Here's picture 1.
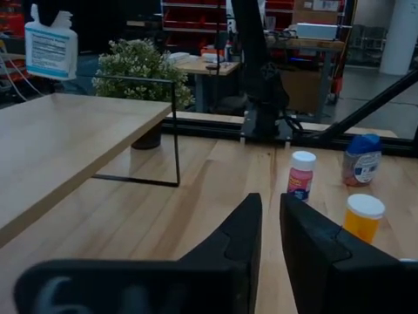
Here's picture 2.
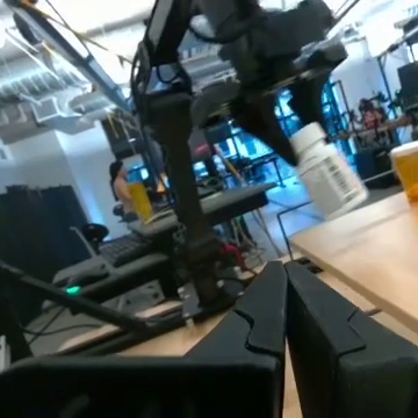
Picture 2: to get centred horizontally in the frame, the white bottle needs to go left.
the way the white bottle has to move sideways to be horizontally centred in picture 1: right.
